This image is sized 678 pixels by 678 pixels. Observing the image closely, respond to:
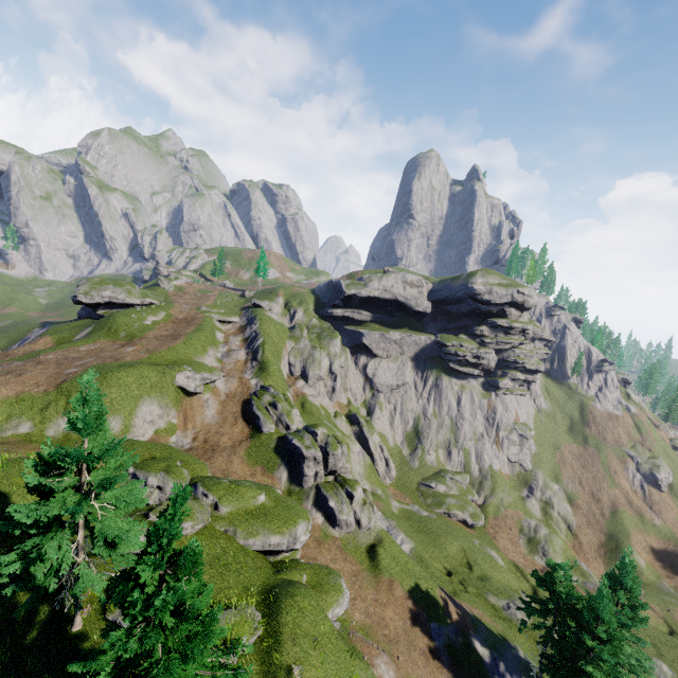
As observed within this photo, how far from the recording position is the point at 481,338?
73812 mm

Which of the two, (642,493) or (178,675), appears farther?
(642,493)

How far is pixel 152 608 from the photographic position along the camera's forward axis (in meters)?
9.09

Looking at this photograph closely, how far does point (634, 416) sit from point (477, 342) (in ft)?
139

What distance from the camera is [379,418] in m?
68.4

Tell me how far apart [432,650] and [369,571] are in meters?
7.51

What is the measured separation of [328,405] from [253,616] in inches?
1763

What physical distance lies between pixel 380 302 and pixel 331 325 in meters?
12.3

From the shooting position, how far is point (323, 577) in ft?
77.9

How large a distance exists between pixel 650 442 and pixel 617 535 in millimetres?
27276

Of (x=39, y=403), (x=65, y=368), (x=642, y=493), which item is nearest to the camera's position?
(x=39, y=403)

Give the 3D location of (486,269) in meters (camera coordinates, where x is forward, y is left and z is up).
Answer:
(75.12, -32.75, 15.38)

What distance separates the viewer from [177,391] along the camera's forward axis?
41656 millimetres

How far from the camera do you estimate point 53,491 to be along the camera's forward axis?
48.8 ft

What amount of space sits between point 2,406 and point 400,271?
220 ft

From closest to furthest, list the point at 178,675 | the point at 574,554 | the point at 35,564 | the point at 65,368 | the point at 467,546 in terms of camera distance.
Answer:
the point at 178,675
the point at 35,564
the point at 65,368
the point at 467,546
the point at 574,554

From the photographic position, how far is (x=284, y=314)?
7394 cm

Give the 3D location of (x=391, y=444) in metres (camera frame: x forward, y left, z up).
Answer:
(67.06, -10.37, -20.85)

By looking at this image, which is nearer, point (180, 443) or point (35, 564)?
point (35, 564)

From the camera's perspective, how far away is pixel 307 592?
20.5 metres

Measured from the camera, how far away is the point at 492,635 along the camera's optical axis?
32656 mm

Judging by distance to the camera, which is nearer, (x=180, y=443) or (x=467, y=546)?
(x=180, y=443)

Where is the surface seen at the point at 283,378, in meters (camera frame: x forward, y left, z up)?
(53.84, 8.83, -6.31)
